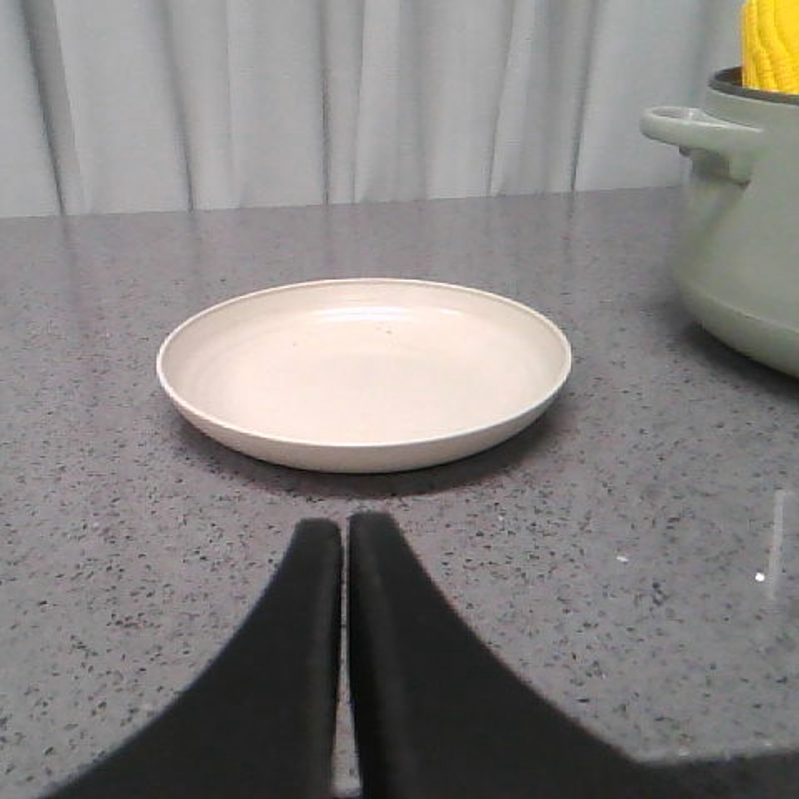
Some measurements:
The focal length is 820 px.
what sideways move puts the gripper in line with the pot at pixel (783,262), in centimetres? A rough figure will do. Around 20 cm to the right.
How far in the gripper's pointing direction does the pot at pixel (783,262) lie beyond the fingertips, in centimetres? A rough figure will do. Around 26 cm forward.
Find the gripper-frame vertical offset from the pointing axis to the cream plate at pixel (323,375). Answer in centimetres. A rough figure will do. For the arm to point straight at the cream plate at pixel (323,375), its up/down shift in the gripper's frame is 9 cm down.
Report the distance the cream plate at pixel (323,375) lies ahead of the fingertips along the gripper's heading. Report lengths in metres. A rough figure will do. The cream plate at pixel (323,375) is 0.29 m ahead.
